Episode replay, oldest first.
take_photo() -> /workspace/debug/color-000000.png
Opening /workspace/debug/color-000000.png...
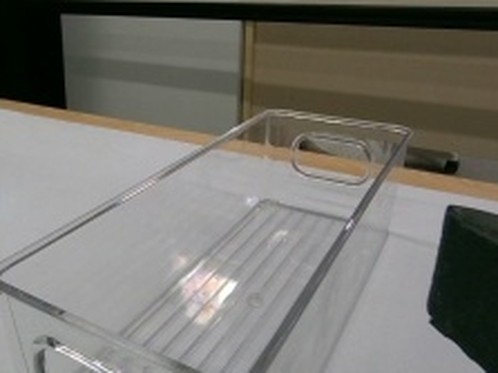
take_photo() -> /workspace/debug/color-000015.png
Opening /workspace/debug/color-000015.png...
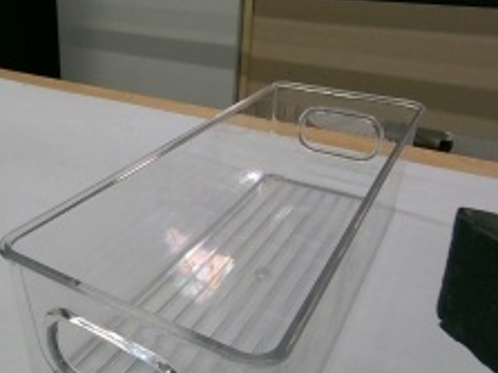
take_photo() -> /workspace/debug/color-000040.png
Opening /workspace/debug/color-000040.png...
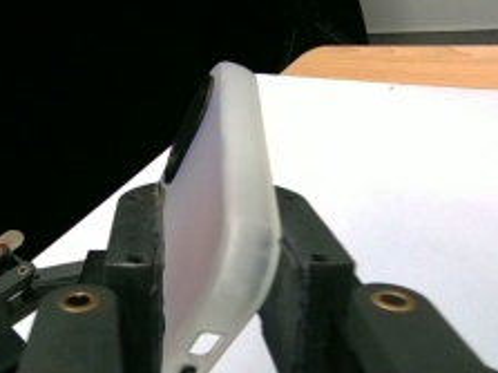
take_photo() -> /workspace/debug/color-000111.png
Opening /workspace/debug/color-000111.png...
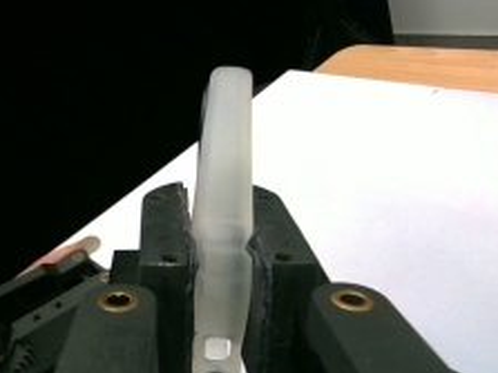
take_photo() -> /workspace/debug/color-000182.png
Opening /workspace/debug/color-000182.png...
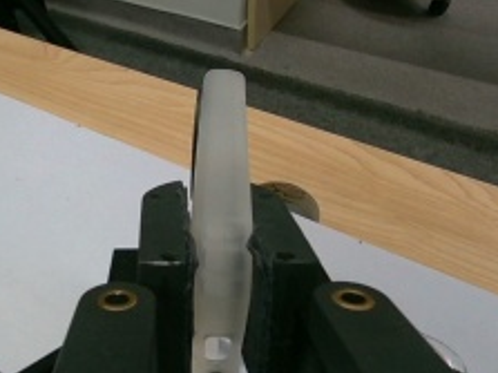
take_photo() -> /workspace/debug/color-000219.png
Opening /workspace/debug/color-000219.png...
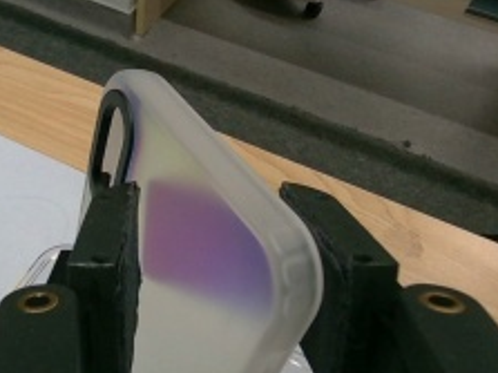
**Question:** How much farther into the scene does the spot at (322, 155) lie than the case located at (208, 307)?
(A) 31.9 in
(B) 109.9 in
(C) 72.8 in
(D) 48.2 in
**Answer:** (D)

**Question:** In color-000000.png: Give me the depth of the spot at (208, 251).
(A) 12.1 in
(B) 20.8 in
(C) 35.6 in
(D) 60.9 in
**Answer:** (A)

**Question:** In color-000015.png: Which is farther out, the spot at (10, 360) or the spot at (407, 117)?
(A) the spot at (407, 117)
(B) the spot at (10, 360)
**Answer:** (A)

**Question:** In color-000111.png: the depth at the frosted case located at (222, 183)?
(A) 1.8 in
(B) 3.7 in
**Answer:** (B)

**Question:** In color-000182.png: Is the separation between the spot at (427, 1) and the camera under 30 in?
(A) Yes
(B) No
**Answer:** (B)

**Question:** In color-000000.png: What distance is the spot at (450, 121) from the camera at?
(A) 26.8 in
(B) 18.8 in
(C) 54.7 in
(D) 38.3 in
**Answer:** (C)

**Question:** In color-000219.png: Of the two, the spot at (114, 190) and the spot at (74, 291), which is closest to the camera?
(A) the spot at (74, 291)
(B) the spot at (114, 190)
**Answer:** (A)

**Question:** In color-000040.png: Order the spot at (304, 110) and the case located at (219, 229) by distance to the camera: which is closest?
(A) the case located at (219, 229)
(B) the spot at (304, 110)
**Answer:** (A)

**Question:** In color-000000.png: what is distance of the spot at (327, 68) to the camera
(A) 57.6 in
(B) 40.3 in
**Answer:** (A)

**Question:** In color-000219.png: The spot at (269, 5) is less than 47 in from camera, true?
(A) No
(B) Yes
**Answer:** (A)

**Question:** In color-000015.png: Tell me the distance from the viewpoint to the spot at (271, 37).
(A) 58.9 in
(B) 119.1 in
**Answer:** (A)

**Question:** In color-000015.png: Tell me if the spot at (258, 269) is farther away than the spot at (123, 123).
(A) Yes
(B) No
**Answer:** (B)

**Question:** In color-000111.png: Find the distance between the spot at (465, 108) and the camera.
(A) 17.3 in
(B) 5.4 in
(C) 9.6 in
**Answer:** (A)

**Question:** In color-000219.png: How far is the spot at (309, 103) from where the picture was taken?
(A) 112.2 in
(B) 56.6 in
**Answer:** (B)

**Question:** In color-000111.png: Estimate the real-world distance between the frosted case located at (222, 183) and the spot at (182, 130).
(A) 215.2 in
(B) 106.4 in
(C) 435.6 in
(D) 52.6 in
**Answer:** (D)

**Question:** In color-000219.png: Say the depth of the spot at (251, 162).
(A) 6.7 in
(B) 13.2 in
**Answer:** (B)

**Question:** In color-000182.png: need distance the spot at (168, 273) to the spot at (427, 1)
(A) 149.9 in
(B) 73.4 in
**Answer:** (B)

